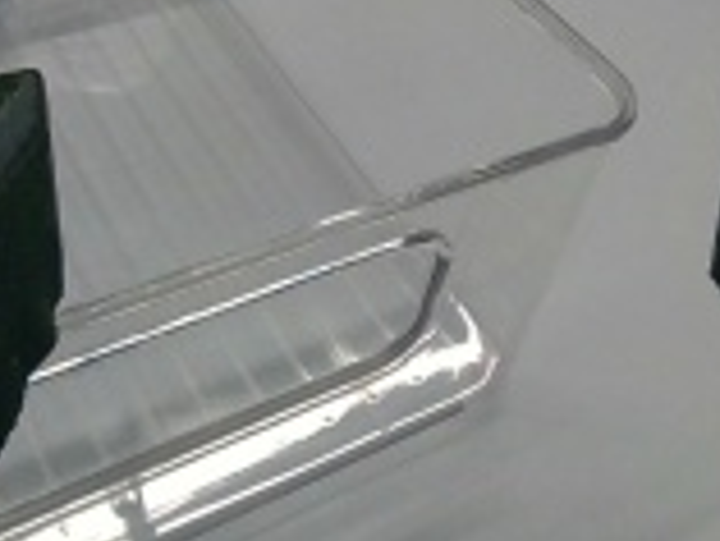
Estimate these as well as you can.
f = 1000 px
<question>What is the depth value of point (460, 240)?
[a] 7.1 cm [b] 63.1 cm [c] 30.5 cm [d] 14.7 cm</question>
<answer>[d] 14.7 cm</answer>
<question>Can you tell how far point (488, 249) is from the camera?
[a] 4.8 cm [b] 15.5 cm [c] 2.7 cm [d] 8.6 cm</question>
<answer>[b] 15.5 cm</answer>
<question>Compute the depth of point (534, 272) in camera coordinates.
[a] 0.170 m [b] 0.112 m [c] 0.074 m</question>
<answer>[a] 0.170 m</answer>
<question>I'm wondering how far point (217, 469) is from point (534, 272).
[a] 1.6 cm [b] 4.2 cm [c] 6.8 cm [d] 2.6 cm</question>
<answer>[c] 6.8 cm</answer>
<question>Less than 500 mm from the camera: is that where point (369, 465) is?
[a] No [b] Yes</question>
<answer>[b] Yes</answer>
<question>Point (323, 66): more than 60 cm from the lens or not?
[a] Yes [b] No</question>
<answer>[b] No</answer>
